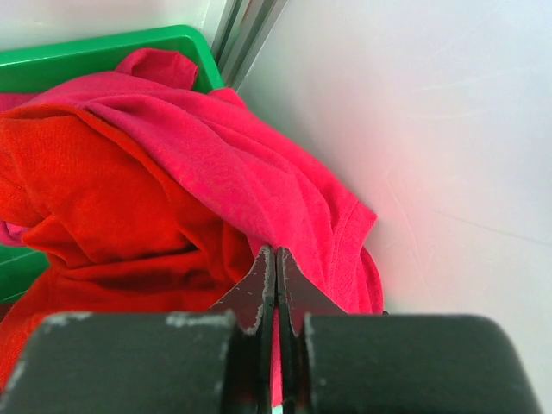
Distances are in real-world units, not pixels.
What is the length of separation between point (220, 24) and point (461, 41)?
0.219 metres

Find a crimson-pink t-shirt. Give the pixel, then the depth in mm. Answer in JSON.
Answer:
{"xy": [259, 164], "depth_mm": 190}

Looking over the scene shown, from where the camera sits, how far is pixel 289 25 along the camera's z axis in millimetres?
252

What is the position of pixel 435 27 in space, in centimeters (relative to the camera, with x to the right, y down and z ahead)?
(7.1, -8.4, 15.3)

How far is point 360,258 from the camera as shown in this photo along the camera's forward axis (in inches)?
9.52

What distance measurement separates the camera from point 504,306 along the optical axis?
0.553 feet

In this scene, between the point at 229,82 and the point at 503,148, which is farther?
the point at 229,82

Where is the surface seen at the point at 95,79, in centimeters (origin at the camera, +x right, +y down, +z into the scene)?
(-11.5, -8.2, 20.9)

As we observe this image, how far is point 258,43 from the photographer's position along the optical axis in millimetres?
293

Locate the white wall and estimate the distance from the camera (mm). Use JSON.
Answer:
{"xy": [431, 129], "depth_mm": 174}

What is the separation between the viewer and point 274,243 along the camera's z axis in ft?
0.515

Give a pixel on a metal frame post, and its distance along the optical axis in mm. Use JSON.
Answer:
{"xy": [250, 34], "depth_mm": 285}

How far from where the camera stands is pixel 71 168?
0.154m

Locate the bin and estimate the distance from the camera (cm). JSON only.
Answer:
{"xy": [103, 47], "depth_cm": 25.8}

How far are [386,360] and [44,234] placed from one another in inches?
7.32

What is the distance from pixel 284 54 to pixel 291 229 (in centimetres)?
16.5

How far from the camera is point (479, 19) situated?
0.137 m

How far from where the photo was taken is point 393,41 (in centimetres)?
17.6

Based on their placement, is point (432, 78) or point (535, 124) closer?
point (535, 124)

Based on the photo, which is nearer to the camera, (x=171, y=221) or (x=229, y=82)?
(x=171, y=221)

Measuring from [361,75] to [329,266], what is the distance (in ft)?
0.386
